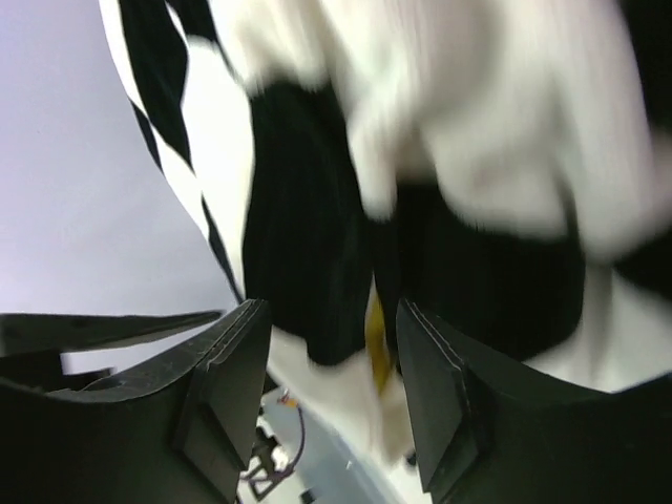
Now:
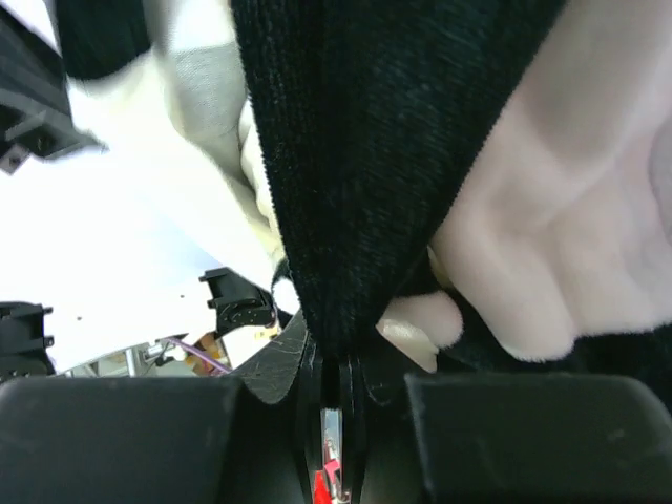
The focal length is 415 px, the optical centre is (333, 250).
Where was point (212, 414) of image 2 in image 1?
on the gripper
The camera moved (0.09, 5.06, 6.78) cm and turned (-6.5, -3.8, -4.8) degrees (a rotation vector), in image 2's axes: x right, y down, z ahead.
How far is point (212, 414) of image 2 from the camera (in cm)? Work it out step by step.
In image 1: it moves with the camera, so can't triangulate
Depth by eye ≈ 3.2 cm
